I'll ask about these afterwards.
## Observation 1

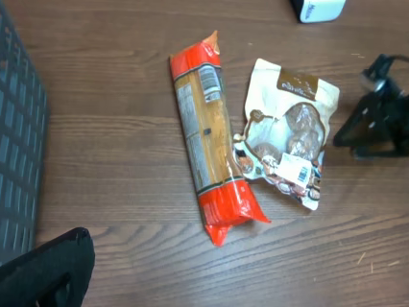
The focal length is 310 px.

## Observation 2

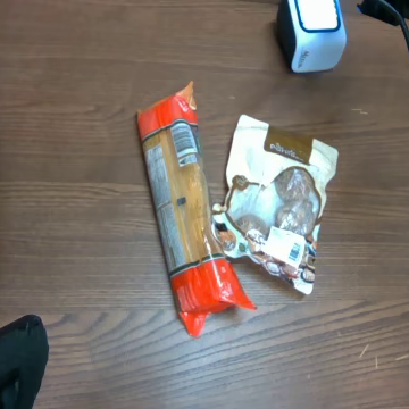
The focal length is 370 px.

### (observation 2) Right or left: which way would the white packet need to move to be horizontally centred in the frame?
Left

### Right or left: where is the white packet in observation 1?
Right

